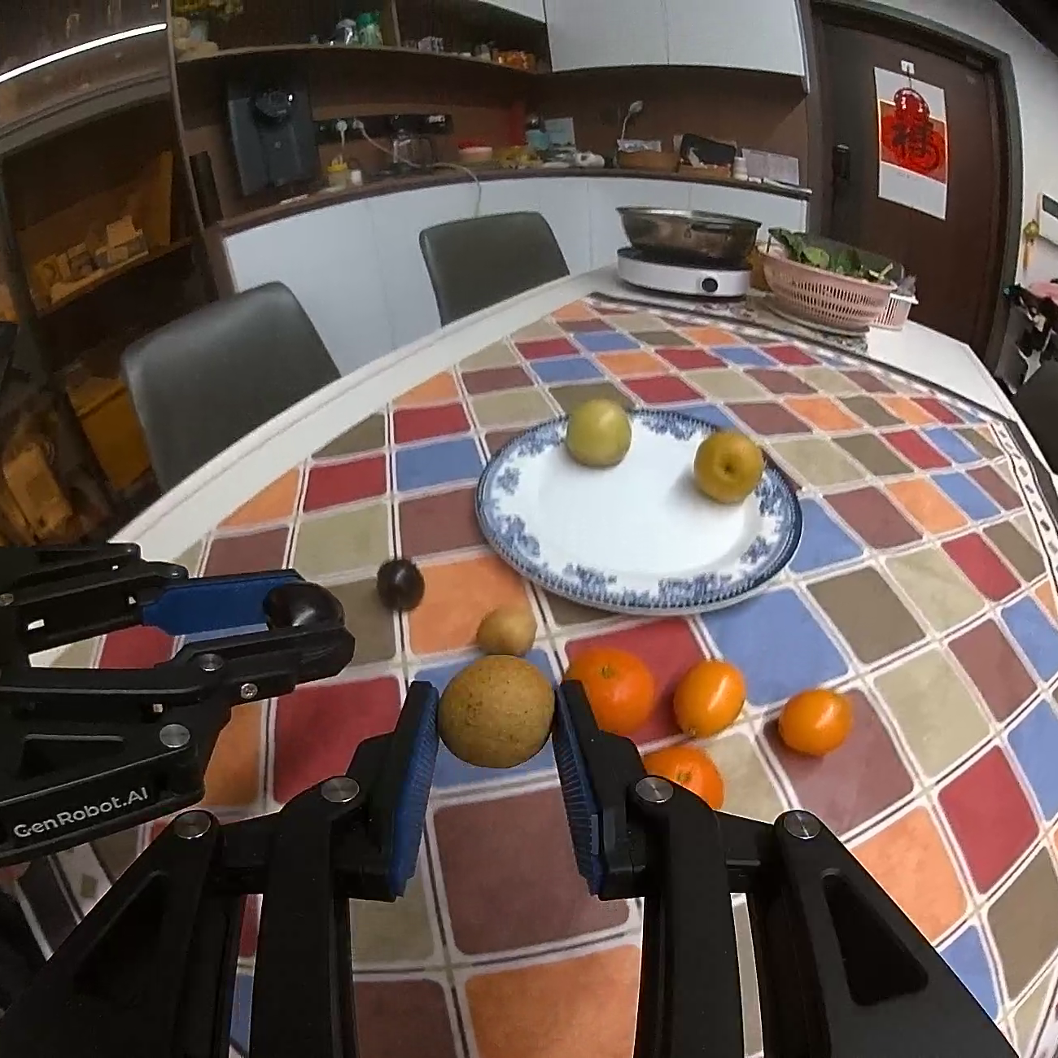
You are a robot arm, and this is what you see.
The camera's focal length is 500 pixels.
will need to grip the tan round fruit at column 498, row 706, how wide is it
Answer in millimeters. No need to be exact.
I'd put it at 25 millimeters.

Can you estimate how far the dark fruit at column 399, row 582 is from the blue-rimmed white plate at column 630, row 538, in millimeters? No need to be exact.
Roughly 141 millimeters in a straight line.

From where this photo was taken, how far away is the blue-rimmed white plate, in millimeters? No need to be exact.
Depth: 301 millimeters.

